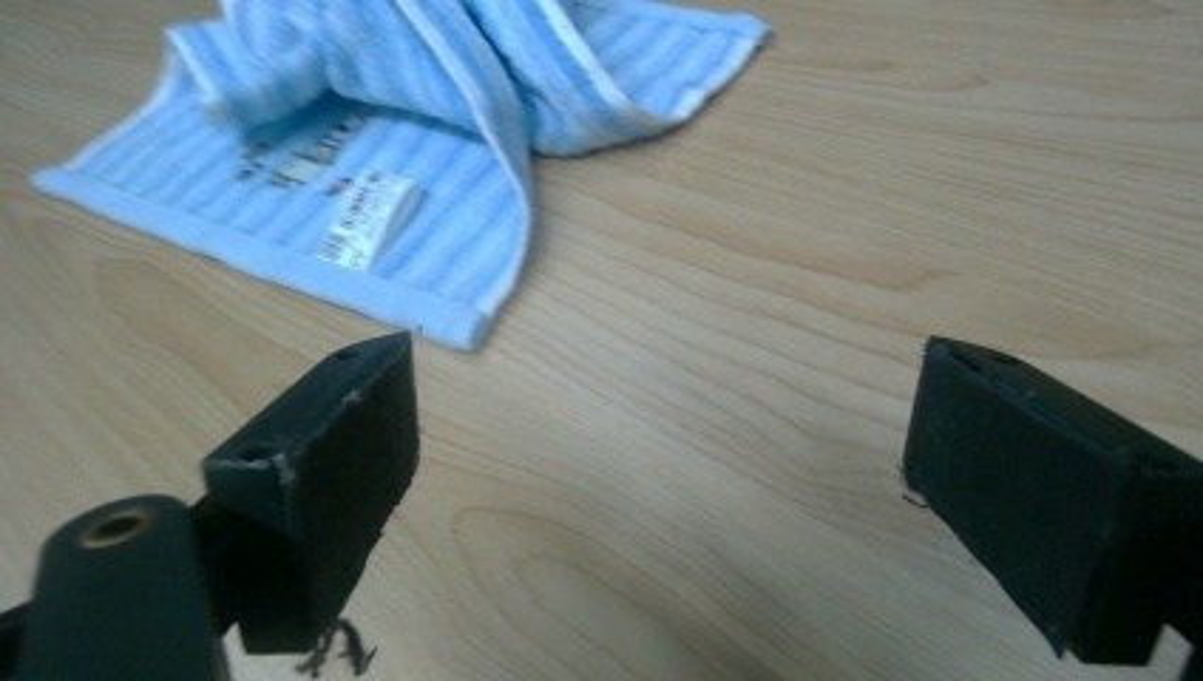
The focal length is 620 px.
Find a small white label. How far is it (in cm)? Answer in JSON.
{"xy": [370, 217], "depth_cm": 21.9}
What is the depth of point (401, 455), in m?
0.091
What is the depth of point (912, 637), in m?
0.123
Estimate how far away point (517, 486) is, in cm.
15.7
